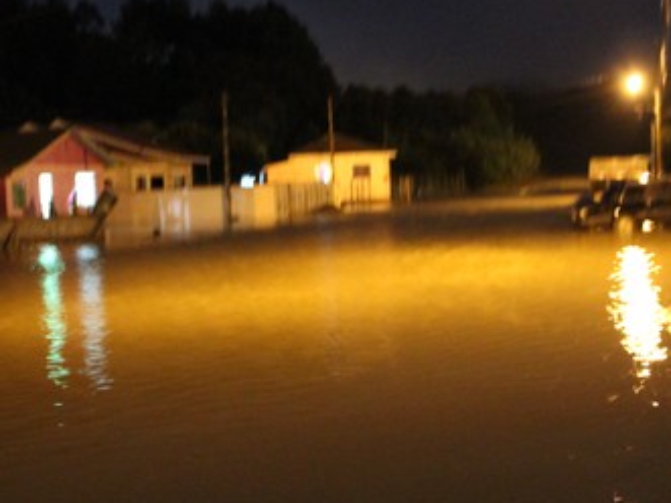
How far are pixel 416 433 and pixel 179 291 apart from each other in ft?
46.8

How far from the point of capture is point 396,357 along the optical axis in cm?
1497

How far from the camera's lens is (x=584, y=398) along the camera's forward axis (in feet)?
39.4

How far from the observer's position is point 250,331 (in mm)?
17935

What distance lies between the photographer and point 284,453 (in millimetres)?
10212

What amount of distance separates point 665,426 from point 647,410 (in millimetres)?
714

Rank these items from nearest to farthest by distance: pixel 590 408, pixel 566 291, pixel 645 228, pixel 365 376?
pixel 590 408 → pixel 365 376 → pixel 566 291 → pixel 645 228

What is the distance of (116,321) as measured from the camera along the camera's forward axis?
64.6 ft

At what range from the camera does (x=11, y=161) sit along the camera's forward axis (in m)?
54.4

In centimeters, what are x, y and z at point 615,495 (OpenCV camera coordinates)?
(168, 147, 849)

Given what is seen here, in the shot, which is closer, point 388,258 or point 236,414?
point 236,414

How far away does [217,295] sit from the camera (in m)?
23.5

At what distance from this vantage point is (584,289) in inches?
870

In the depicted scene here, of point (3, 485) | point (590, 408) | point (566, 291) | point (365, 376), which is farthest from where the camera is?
point (566, 291)

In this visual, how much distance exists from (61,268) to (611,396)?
21656 millimetres

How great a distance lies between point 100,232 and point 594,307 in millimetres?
31511

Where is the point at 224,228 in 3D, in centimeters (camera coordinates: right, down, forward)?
(-408, -85, 5271)

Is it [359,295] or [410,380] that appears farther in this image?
[359,295]

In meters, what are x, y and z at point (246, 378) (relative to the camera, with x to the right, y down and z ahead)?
(-0.86, 1.23, 13.90)

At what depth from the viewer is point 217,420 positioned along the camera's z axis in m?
11.6

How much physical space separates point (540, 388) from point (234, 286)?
13.0 meters

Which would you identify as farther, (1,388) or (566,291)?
(566,291)

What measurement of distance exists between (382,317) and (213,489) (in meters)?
10.0
